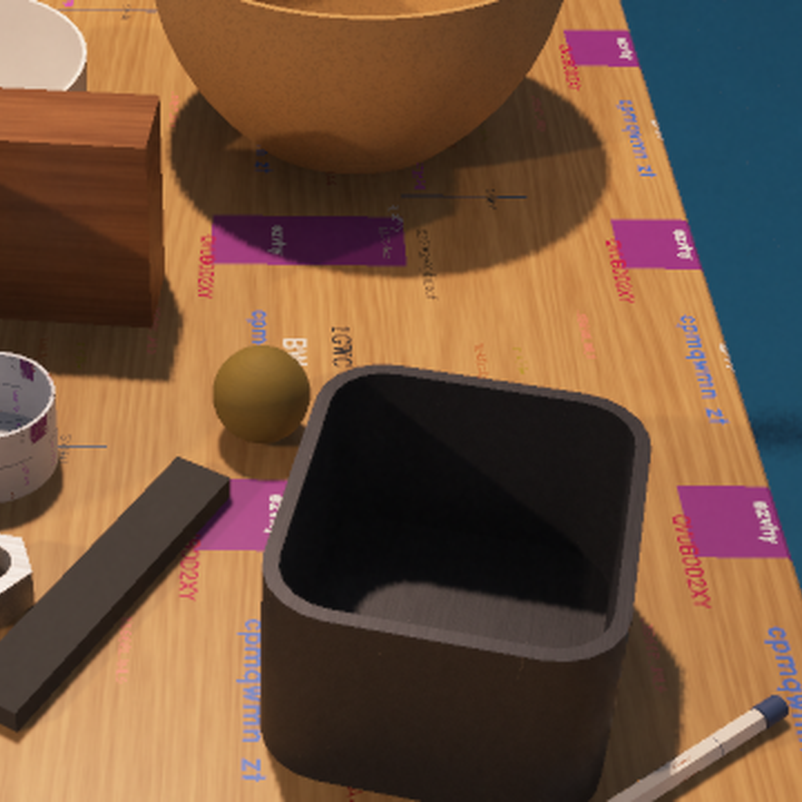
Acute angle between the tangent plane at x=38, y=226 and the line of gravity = 0 deg
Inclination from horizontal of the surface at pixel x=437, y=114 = 67 deg
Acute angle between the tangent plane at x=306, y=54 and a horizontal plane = 84 deg
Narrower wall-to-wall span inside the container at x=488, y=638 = 107 mm
